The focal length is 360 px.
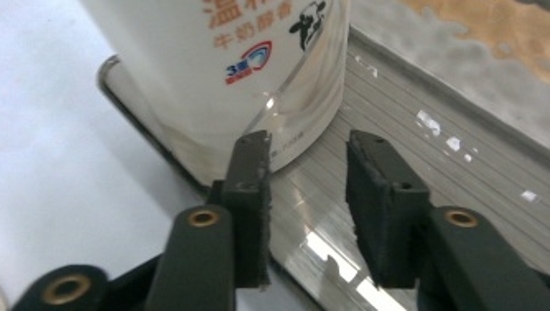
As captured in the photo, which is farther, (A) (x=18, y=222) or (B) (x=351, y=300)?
(A) (x=18, y=222)

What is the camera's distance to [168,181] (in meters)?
0.203

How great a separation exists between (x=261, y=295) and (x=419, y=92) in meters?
0.145

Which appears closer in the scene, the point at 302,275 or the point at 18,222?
the point at 302,275

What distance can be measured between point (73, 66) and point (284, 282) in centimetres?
20.6

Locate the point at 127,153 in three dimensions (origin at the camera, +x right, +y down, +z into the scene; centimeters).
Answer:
(-8.8, -0.1, 21.3)

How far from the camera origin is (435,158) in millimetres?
193

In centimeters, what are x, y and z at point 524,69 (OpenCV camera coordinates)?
(12.0, -4.1, 16.9)

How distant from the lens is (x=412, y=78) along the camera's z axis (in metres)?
0.217

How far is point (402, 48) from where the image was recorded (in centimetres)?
22.0

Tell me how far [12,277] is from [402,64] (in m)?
0.249

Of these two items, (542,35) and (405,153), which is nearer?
(542,35)

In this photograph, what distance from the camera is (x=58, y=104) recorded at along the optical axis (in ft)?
0.773

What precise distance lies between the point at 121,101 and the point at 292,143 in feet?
0.262

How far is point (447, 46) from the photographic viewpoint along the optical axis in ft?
0.636

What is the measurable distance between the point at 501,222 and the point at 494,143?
0.145 ft

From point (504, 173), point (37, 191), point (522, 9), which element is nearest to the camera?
point (522, 9)

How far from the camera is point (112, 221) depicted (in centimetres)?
19.6

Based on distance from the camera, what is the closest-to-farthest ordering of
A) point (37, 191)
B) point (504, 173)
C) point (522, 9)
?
1. point (522, 9)
2. point (504, 173)
3. point (37, 191)

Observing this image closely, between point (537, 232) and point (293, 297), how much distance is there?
121 millimetres

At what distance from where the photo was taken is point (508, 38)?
0.535 ft

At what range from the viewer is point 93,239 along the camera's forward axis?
192mm

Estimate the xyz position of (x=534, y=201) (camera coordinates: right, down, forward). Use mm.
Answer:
(130, 23, 178)
